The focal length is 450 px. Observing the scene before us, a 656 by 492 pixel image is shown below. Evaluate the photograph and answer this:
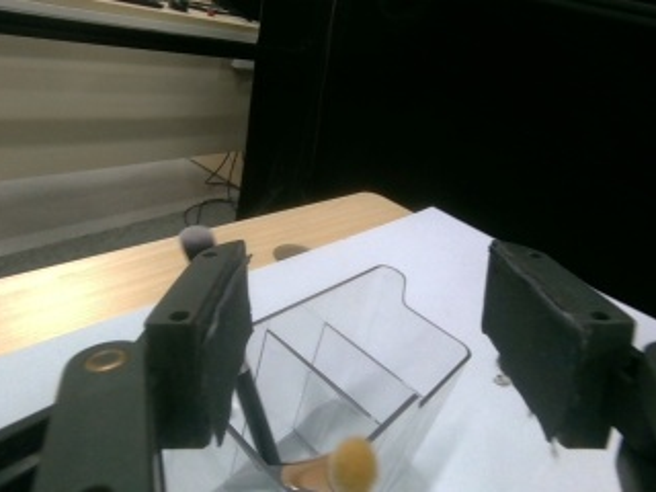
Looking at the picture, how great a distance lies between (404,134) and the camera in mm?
1294

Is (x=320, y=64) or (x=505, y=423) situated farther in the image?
(x=320, y=64)

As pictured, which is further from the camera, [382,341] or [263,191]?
[263,191]

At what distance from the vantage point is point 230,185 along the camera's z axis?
2075 millimetres

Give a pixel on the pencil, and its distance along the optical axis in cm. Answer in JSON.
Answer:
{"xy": [257, 421], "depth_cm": 16.3}

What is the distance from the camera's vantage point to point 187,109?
62.24 inches

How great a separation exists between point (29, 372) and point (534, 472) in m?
0.297

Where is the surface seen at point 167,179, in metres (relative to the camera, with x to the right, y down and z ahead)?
(-0.691, -0.286, 1.902)

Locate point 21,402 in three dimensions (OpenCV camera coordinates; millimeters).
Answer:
(-155, 80, 222)

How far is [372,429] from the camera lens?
14.7 cm

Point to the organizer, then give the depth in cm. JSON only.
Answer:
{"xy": [351, 359], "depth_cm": 20.5}

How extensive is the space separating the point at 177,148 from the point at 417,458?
5.184ft

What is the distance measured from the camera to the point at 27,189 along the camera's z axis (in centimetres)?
150.0

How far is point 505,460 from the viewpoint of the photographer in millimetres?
271

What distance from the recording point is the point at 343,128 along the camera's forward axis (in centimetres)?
141.9

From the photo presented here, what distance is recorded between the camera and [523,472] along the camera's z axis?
26.6 cm

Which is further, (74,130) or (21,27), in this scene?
(74,130)

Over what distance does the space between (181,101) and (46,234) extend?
640mm

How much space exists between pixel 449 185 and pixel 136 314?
1080 millimetres
